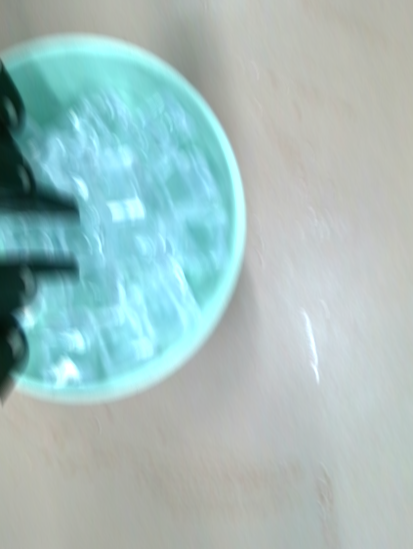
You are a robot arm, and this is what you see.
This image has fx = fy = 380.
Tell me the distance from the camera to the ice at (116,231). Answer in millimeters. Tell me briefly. 156 millimeters or so.
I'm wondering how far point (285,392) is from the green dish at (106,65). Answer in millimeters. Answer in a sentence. It comes to 164 millimeters.
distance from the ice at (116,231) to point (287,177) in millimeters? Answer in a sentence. That's roughly 85 millimeters.
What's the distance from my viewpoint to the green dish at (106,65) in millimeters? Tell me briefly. Somewhere near 142 millimeters.
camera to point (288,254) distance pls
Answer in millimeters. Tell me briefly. About 182 millimeters from the camera.
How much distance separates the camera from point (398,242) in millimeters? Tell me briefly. 174 millimeters.
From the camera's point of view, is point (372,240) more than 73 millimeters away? Yes
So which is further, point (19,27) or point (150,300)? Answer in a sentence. Point (19,27) is further away.
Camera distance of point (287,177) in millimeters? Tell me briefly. Maybe 180 millimeters.
